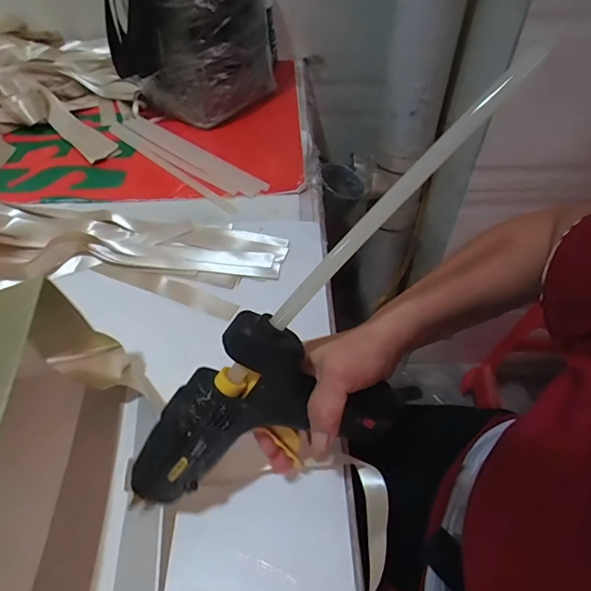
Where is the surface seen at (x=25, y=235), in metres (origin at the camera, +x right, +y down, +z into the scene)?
(-0.334, -0.074, 0.559)

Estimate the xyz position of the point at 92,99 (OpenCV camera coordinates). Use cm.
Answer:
(-35.6, -34.3, 79.1)

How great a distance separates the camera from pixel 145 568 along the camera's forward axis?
0.371m

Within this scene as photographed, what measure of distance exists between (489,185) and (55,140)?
0.709 m

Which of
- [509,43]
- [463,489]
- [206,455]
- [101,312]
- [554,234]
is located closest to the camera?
[206,455]

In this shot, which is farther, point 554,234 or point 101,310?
point 101,310

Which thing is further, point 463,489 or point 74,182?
point 74,182

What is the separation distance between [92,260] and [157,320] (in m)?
0.119

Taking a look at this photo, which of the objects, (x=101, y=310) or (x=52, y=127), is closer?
(x=101, y=310)

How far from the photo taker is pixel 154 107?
76.7 cm

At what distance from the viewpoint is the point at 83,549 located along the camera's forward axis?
1.151 ft

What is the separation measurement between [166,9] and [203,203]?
0.884ft

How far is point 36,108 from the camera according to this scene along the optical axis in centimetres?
73.2

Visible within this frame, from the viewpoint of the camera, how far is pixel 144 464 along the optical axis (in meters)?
0.310

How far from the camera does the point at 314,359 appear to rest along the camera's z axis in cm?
32.0

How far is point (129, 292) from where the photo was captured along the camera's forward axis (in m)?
0.510

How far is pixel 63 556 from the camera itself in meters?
0.340

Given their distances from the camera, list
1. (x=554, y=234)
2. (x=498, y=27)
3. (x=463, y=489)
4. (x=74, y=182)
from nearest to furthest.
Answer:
(x=554, y=234) < (x=463, y=489) < (x=74, y=182) < (x=498, y=27)

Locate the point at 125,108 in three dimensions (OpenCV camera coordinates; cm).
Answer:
(-28.5, -31.4, 75.9)

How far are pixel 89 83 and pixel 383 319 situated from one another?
0.734 m

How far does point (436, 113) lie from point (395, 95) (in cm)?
11.1

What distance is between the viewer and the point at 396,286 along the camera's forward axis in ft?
3.813

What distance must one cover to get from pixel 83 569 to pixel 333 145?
2.783ft
